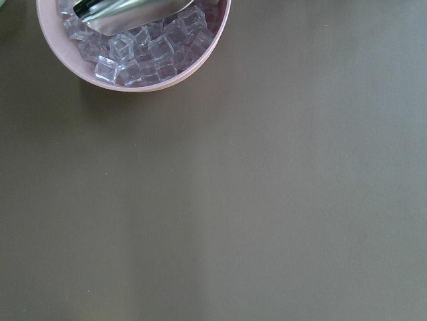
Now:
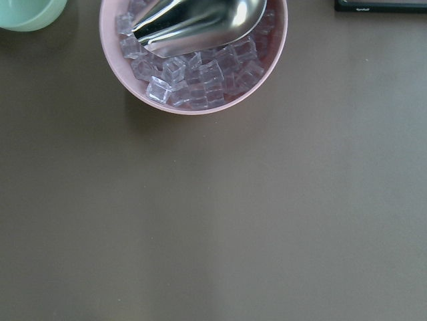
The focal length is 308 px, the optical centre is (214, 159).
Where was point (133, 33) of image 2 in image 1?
[74, 10]
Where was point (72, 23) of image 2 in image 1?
[19, 9]
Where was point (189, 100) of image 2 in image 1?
[141, 79]
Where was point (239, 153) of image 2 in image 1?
[201, 132]
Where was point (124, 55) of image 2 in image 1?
[69, 37]
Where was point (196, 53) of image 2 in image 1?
[142, 28]
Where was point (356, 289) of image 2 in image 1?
[330, 262]
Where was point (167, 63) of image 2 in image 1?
[114, 41]
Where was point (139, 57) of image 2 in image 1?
[85, 37]
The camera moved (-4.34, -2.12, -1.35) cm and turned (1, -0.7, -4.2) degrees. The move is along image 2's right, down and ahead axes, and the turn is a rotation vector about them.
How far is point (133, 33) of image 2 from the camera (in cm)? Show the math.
Match in image 1: (74, 10)
Lens distortion: small
With the camera's turn undone = (74, 10) rotated by (-1, 0.7, 4.2) degrees = (91, 8)
Disparity in x = 91 - 133 = -42 px
Pixels from centre = 91 - 214 = -123 px
Depth = (focal length * move right - pixels from centre * move ahead) / disparity = (308 * (-4.34) - (-123) * (-1.35)) / (-42) = (-1336.72 - 166.05) / (-42) = -1502.77 / (-42) = 35.8 cm
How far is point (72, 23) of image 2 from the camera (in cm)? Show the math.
Match in image 1: (19, 9)
Lens distortion: small
With the camera's turn undone = (19, 9) rotated by (-1, 0.7, 4.2) degrees = (37, 3)
Disparity in x = 37 - 72 = -35 px
Pixels from centre = 37 - 214 = -177 px
Depth = (focal length * move right - pixels from centre * move ahead) / disparity = (308 * (-4.34) - (-177) * (-1.35)) / (-35) = (-1336.72 - 238.95) / (-35) = -1575.67 / (-35) = 45.0 cm
